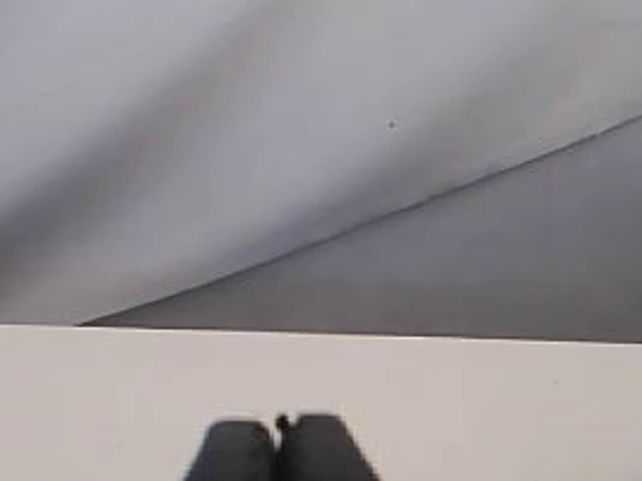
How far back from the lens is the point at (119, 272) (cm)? 94.6 centimeters
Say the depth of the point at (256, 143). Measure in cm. 91.7 centimeters
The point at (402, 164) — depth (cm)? 94.6 centimeters
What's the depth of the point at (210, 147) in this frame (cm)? 91.1 centimeters
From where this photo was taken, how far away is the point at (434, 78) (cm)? 91.9 centimeters
